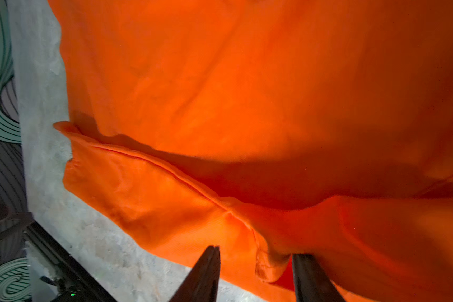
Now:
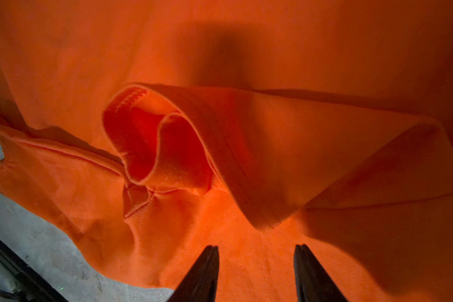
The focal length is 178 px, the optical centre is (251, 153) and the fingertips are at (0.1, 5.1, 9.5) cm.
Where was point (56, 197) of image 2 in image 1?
[117, 191]
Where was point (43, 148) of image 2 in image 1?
[112, 151]
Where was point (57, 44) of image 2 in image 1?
[136, 73]
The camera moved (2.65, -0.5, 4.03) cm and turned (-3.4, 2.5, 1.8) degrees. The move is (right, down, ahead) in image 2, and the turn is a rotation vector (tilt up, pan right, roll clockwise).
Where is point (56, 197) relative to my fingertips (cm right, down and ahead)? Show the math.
In image 1: (117, 191)
Lens distortion: small
Corrected for the turn = (117, 191) rotated by (3.4, -2.5, -1.8) degrees = (107, 186)
Disparity in x = 107 − 56 = 51 px
Pixels from centre = 107 − 251 = -144 px
Depth = (focal length × move right − pixels from centre × move ahead) / disparity = (178 × 2.65 − (-144) × 4.03) / 51 = (471.7 − (-580.32)) / 51 = 1052.02 / 51 = 20.6 cm
Right of the camera ≈ -22.7 cm
Down from the camera ≈ 4.7 cm
From the fingertips = (right, down, depth) − fingertips = (-22.7, 4.7, 20.6) − (0.1, 5.1, 9.5) = (-22.8, -0.4, 11.1) cm
Between the fingers? no
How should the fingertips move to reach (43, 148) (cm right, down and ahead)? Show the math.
In image 1: (112, 151)
Lens distortion: small
Corrected for the turn = (112, 151) rotated by (3.4, -2.5, -1.8) degrees = (99, 145)
Disparity in x = 99 − 43 = 56 px
Pixels from centre = 99 − 251 = -152 px
Depth = (focal length × move right − pixels from centre × move ahead) / disparity = (178 × 2.65 − (-152) × 4.03) / 56 = (471.7 − (-612.56)) / 56 = 1084.26 / 56 = 19.4 cm
Right of the camera ≈ -22.8 cm
Down from the camera ≈ -0.5 cm
From the fingertips = (right, down, depth) − fingertips = (-22.8, -0.5, 19.4) − (0.1, 5.1, 9.5) = (-22.9, -5.6, 9.9) cm
Between the fingers? no
